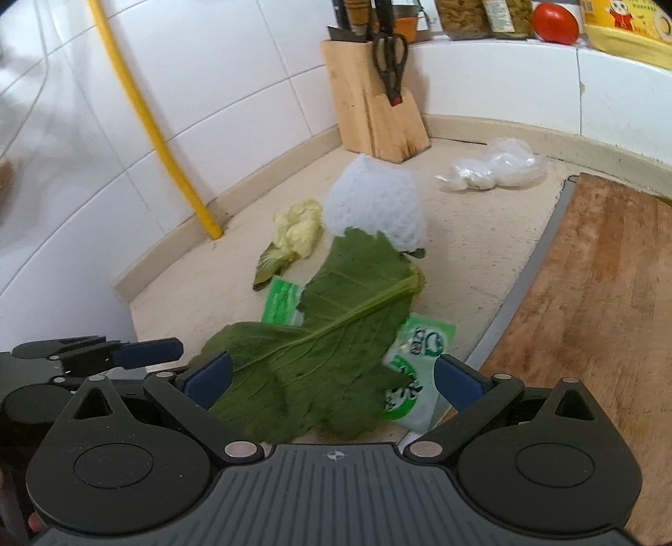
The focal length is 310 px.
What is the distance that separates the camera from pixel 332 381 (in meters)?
0.201

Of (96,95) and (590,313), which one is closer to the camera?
(590,313)

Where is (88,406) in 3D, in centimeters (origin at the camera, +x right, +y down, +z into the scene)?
(-6.7, 3.2, 6.0)

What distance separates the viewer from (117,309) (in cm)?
43.9

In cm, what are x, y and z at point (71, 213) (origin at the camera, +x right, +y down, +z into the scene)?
(-40.0, -10.9, 34.0)

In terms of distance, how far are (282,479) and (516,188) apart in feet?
1.273

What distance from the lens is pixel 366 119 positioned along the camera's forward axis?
0.449 metres

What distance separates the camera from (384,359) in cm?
19.5

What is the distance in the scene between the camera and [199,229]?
48.7 centimetres

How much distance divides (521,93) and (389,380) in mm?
445

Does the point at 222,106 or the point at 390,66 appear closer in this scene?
the point at 390,66

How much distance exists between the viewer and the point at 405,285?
0.188 m

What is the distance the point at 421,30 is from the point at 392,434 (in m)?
0.652

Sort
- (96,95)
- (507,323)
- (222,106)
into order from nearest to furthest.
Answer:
(507,323) < (96,95) < (222,106)

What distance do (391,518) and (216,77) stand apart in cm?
58.6

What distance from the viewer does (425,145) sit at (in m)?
0.468

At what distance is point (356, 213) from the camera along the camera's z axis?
24.0 cm

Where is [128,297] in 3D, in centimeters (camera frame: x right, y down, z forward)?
(-34.0, 1.9, 43.5)

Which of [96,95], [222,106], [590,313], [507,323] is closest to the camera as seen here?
[590,313]

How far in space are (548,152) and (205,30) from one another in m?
0.580

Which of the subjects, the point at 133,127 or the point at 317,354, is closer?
the point at 317,354

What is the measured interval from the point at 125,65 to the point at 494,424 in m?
0.552

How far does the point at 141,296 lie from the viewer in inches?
17.21
